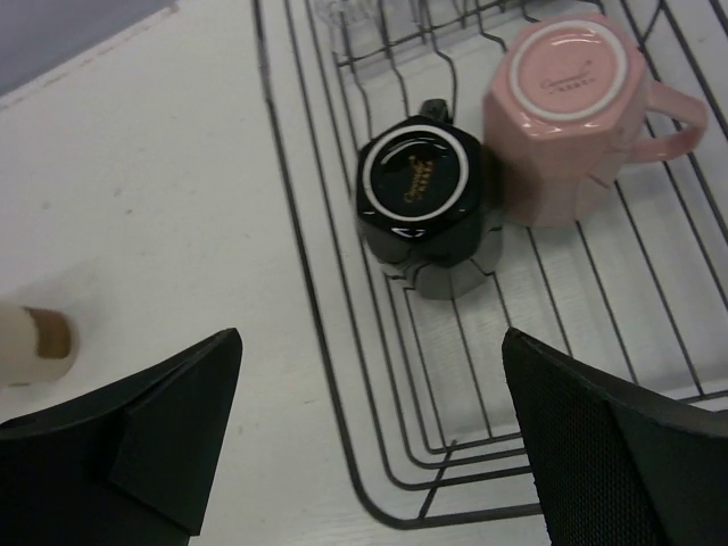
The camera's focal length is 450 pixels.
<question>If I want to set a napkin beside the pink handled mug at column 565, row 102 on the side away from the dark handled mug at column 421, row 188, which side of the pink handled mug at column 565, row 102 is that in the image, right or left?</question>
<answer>right</answer>
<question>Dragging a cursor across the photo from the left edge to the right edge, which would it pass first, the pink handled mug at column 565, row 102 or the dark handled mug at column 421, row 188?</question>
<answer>the dark handled mug</answer>
